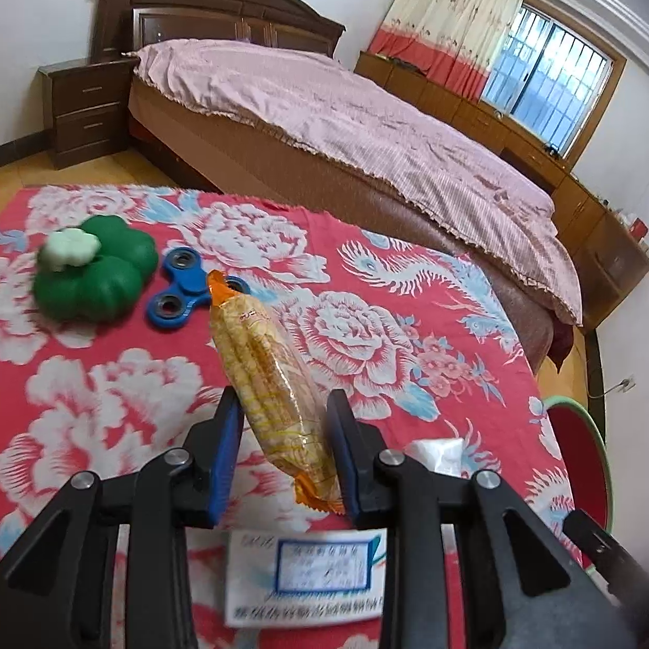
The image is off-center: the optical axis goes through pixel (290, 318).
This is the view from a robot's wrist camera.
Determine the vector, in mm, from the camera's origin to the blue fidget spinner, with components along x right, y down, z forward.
(-79, -3, 202)
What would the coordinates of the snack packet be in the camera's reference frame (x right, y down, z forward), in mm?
(-2, 29, 103)
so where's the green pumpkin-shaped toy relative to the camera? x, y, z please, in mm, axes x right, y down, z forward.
(-122, -28, 173)
